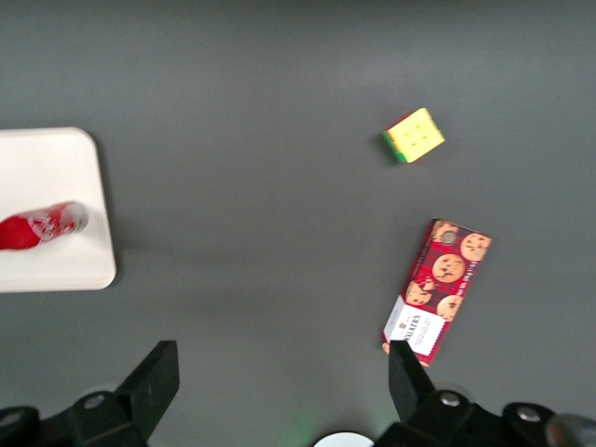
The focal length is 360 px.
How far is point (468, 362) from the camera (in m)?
0.65
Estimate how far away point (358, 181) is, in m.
0.57
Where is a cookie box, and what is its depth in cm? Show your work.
Location: (431, 297)
Edges: (408, 278), (461, 303)
Size in pixels = √((461 − 408)² + (303 − 278)²) = 59 px
Physical size ≈ 9.3 cm
Distance = focal length × physical size ÷ size in pixels = 360 × 9.3 ÷ 59 = 56.7 cm
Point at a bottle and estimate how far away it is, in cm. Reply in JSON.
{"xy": [25, 230], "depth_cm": 47.6}
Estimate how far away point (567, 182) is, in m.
0.57
